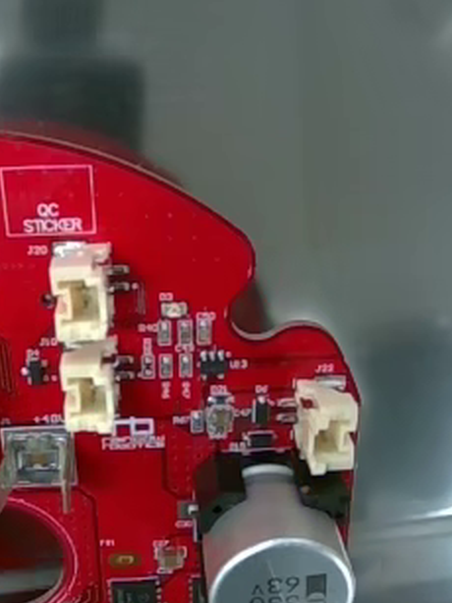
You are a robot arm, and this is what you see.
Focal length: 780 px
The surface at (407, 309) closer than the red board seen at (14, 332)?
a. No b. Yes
a
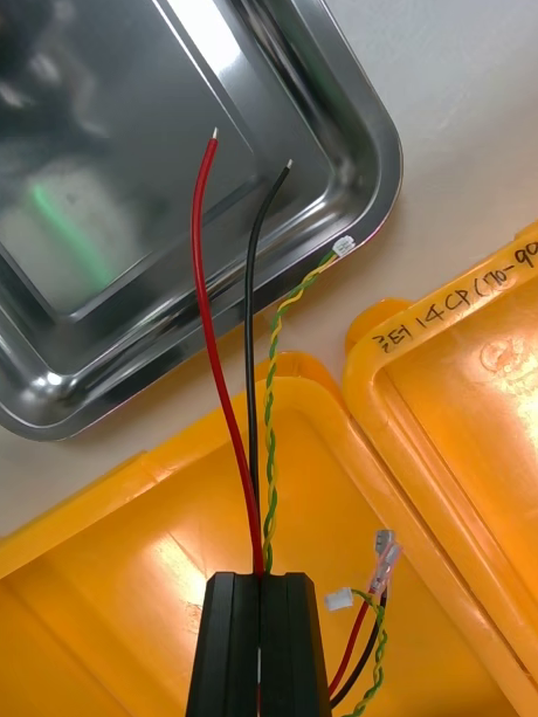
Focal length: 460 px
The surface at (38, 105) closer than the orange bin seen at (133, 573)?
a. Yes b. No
a
